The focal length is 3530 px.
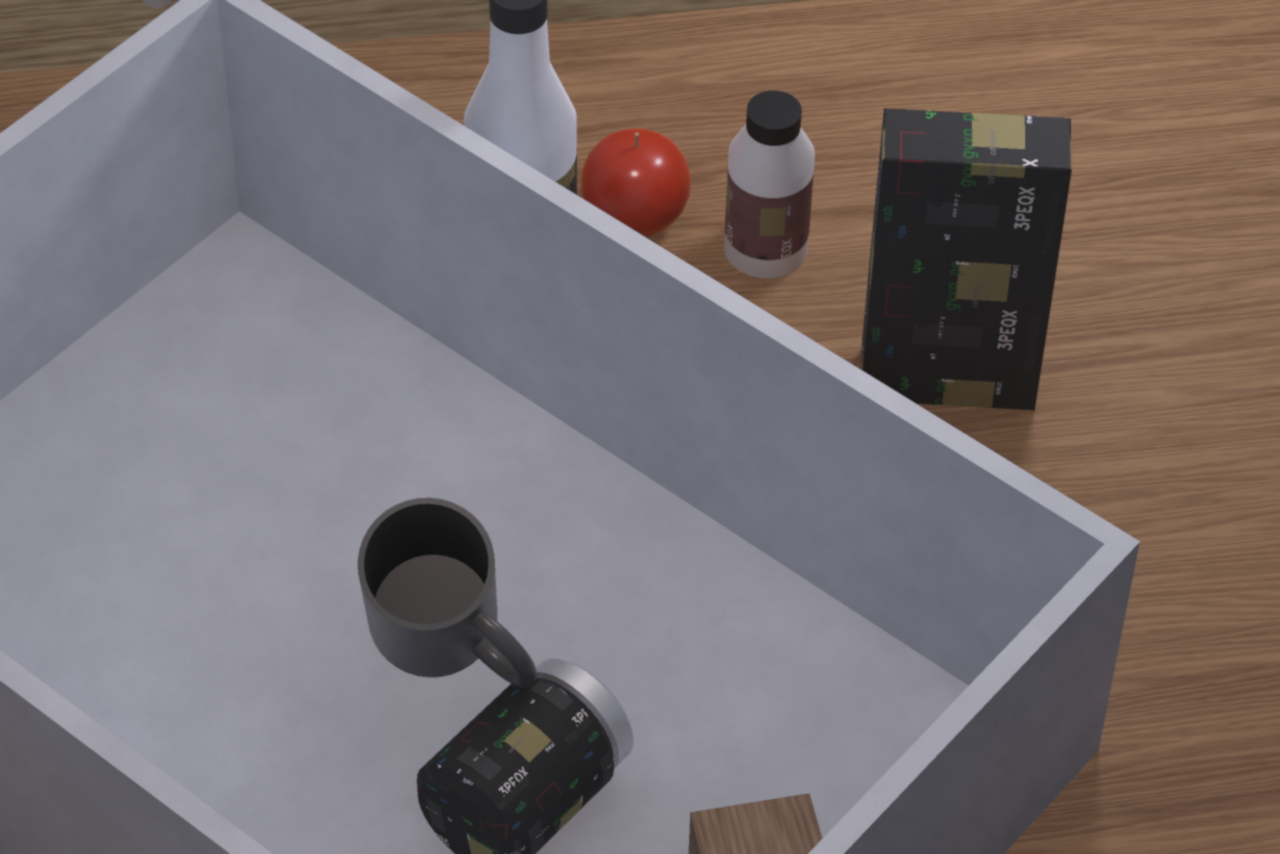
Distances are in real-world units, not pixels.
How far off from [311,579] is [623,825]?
0.223 meters

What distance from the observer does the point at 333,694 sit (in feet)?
5.891

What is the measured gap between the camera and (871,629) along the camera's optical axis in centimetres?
182.7

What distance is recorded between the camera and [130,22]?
3.366m

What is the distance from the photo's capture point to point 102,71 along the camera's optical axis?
184.7 cm

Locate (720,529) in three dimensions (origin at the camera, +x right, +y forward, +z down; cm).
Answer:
(4.3, 186.9, 5.4)

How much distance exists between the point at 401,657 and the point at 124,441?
0.259m

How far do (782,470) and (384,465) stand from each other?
23.0 centimetres

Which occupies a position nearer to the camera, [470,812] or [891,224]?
[470,812]

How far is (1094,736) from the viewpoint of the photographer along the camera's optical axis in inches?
69.45

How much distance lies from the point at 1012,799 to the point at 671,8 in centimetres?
178.8

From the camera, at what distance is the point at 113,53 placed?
1855mm

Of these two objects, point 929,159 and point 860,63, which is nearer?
point 929,159

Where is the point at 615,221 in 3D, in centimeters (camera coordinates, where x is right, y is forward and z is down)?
(-1.2, 178.2, -10.4)

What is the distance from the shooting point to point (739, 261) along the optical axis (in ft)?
6.521

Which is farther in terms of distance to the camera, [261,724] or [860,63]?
[860,63]

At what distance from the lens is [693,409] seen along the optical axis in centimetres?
182.0
